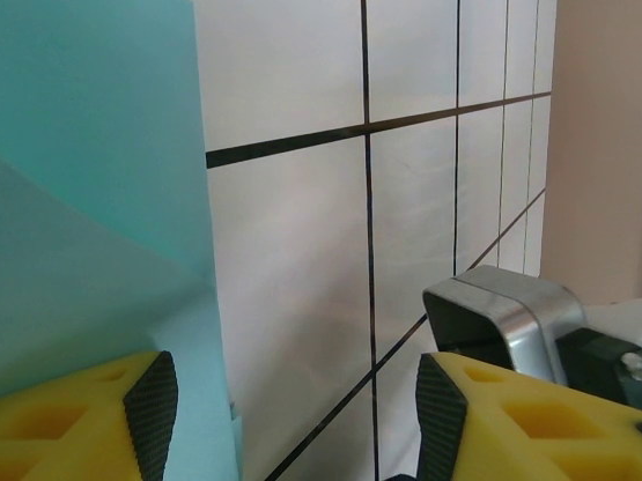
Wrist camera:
- According to the camera on the gripper, do we move up or down to point at the teal-blue paper at (x=66, y=226)? Reply in plain English.
- Up, in the camera frame.
